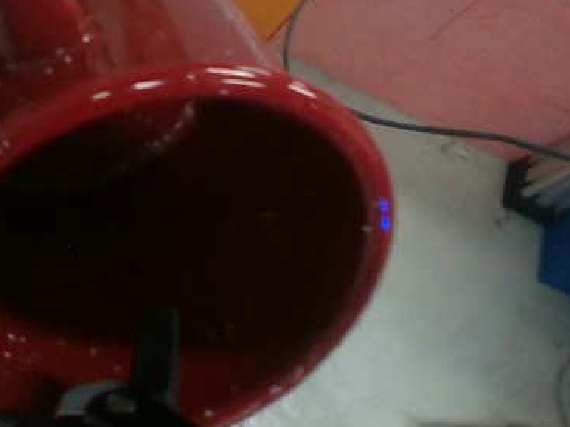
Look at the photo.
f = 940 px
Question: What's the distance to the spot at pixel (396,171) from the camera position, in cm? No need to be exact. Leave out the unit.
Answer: 127

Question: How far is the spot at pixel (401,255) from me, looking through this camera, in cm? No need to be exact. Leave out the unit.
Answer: 123

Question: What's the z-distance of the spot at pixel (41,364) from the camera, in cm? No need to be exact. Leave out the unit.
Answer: 22

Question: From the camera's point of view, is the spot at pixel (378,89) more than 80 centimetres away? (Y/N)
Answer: Y

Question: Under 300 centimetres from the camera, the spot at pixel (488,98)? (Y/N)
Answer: Y

